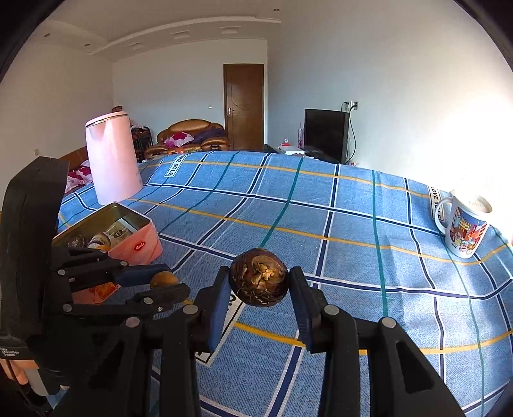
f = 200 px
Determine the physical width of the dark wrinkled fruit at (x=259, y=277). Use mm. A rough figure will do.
I'd estimate 36 millimeters.

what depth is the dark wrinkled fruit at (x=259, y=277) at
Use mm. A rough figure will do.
Roughly 103 millimeters from the viewpoint.

